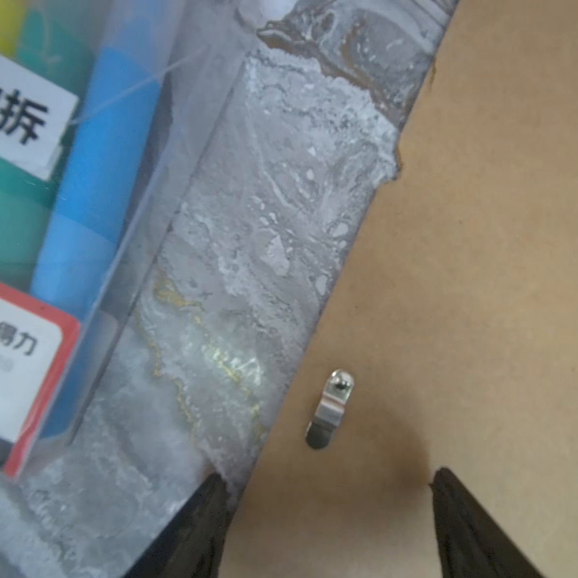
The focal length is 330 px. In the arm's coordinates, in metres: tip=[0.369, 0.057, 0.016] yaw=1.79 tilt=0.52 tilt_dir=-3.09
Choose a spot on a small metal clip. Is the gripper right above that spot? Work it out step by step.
Small metal clip: pixel (340, 383)
Going straight down, the gripper lands at: (324, 477)
Error right in the image: about 0.004 m
Error up in the image: about 0.027 m
Image right, in the arm's axes = (cos(yaw), sin(yaw)) = (cos(1.79), sin(1.79)) = (-0.217, 0.976)
Image up, in the arm's axes = (-sin(yaw), cos(yaw)) = (-0.976, -0.217)
Move = error right * image right + error up * image up = 0.004 * (-0.217, 0.976) + 0.027 * (-0.976, -0.217) = (-0.027, -0.002) m
Goal = tip + move = (0.369, 0.057) + (-0.027, -0.002) = (0.342, 0.055) m
Distance to move = sqrt((-0.027)^2 + (-0.002)^2) = 0.027 m
Lined up (within 0.02 m)? 0.027 >= 0.02, so no
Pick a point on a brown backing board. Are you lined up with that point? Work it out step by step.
Brown backing board: pixel (565, 322)
Going straight down, the gripper lands at: (324, 477)
Error right in the image: about 0.080 m
Error up in the image: about 0.045 m
Image right, in the arm's axes = (cos(yaw), sin(yaw)) = (cos(1.79), sin(1.79)) = (-0.217, 0.976)
Image up, in the arm's axes = (-sin(yaw), cos(yaw)) = (-0.976, -0.217)
Move = error right * image right + error up * image up = 0.080 * (-0.217, 0.976) + 0.045 * (-0.976, -0.217) = (-0.061, 0.068) m
Goal = tip + move = (0.369, 0.057) + (-0.061, 0.068) = (0.308, 0.125) m
Distance to move = sqrt((-0.061)^2 + 0.068^2) = 0.091 m
Lined up (within 0.02 m)? 0.091 >= 0.02, so no
